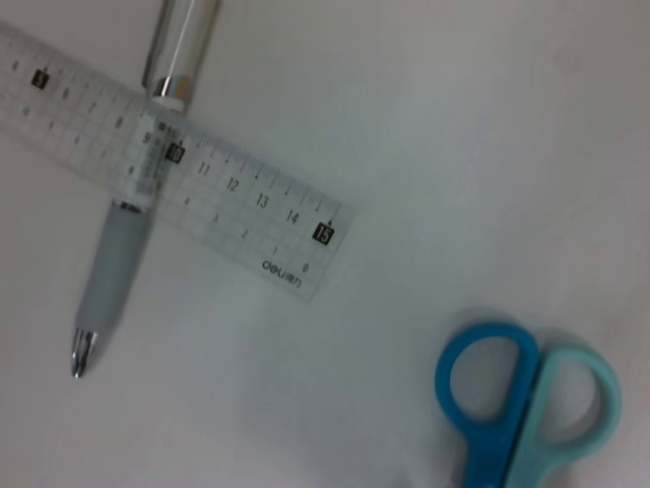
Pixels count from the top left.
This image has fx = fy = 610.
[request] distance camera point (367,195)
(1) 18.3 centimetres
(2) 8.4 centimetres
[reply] (1) 18.3 centimetres
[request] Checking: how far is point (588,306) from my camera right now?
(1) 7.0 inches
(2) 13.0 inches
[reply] (1) 7.0 inches
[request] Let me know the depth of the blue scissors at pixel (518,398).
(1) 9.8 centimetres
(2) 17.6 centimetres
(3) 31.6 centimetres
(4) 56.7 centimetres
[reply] (2) 17.6 centimetres
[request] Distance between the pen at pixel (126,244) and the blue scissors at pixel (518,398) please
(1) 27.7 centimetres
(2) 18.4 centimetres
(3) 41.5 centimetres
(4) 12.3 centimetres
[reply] (4) 12.3 centimetres
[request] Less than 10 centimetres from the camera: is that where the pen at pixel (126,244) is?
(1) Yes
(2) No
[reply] (2) No
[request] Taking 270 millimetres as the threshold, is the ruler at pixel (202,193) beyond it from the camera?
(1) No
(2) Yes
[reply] (1) No
